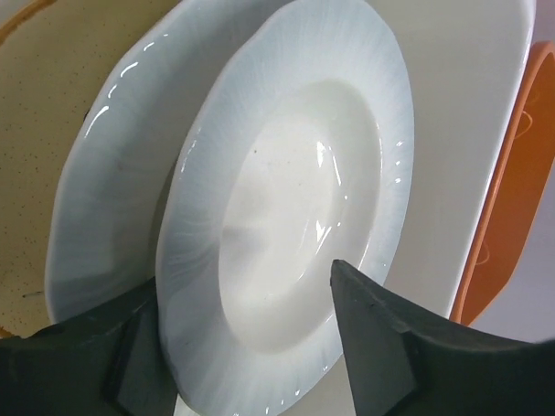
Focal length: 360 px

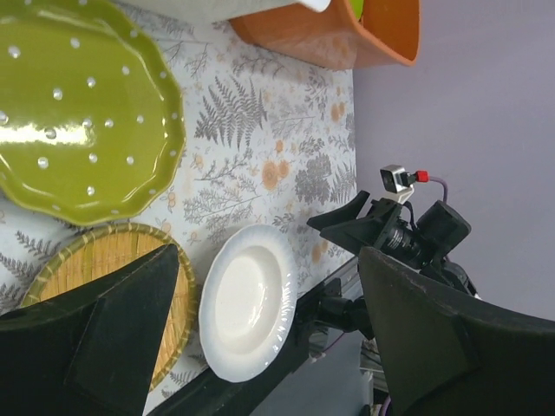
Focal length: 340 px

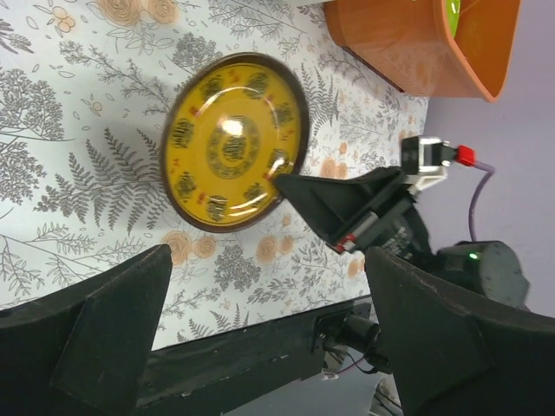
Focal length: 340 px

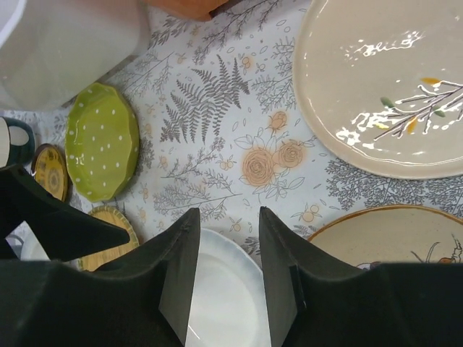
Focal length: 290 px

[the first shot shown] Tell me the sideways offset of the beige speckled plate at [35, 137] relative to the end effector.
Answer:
Laterally, the beige speckled plate at [35, 137] lies away from the gripper tips by 9.0 centimeters left.
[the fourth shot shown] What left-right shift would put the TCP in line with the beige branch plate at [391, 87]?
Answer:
The horizontal offset in the image from the tool tip to the beige branch plate at [391, 87] is 13.7 centimeters right.
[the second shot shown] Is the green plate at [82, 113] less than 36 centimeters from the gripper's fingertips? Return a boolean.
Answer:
True
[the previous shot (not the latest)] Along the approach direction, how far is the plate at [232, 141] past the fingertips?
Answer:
Projected onto the approach axis, the distance from the fingertips to the plate at [232, 141] comes to 14.5 centimeters.
